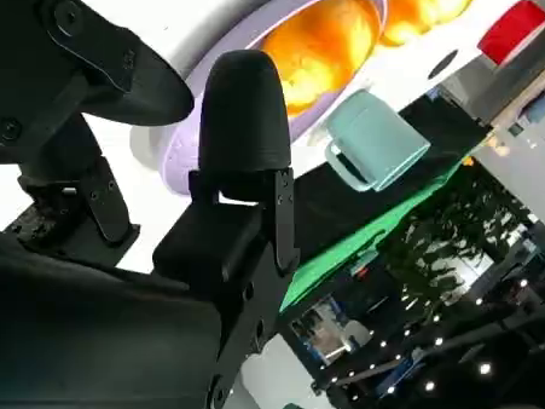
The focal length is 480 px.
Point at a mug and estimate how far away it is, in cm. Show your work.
Location: (376, 139)
Endpoints: (338, 173), (398, 113)
Span in pixels = √((398 − 338)² + (173 − 113)²) = 85 px
Actual span ≈ 9.2 cm
Distance from the camera = focal length × actual span / span in pixels = 480 × 9.2 / 85 = 52.0 cm
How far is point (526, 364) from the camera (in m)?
3.998
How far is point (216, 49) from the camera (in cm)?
25.4
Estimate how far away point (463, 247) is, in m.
3.767
